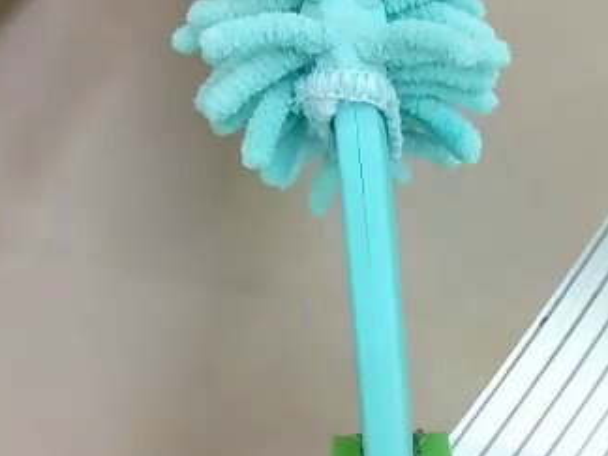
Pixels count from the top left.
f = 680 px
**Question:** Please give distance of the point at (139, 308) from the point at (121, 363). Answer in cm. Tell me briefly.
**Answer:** Around 3.6 cm.

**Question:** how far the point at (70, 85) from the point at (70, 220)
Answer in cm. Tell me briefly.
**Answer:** About 8.7 cm.

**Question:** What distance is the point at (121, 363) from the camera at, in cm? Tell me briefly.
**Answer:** Looks like 41.2 cm.

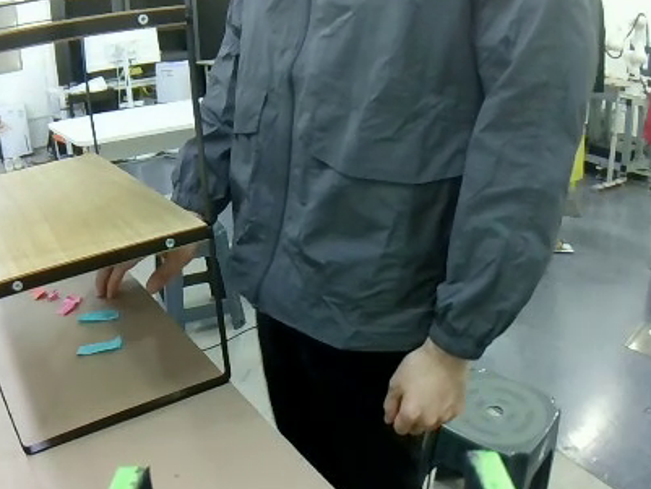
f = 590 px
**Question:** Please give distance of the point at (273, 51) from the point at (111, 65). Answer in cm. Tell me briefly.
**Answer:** Around 532.3 cm.

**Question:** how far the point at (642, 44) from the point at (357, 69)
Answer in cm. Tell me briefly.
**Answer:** About 506.4 cm.

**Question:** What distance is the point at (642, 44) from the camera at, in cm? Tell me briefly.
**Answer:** Looks like 446.9 cm.

